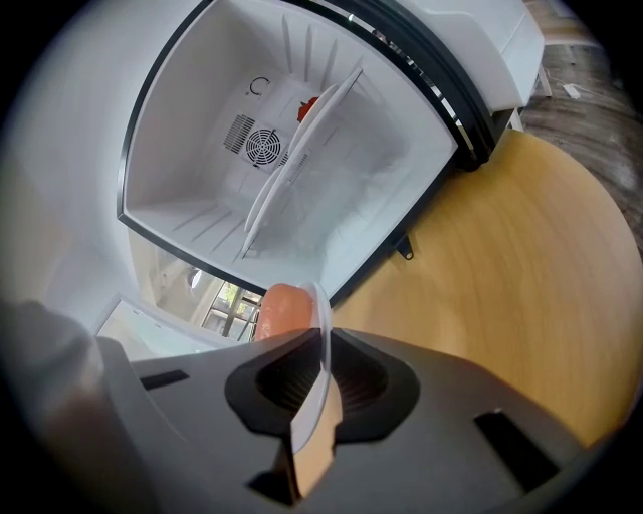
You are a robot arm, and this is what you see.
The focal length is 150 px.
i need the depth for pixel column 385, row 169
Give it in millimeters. 292 millimeters
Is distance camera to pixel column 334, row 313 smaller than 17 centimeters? No
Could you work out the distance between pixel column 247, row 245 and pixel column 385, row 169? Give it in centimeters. 31.6 centimeters
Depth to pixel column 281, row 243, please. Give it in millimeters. 356 millimeters
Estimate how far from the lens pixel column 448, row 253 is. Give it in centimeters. 16.9 centimeters
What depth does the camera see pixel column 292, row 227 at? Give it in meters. 0.404 meters
